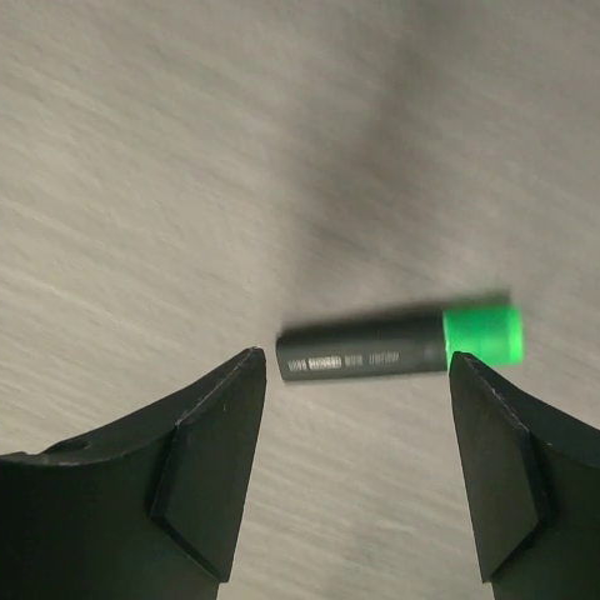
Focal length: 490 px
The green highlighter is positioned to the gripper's right.
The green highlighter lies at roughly 0.207 metres from the camera.
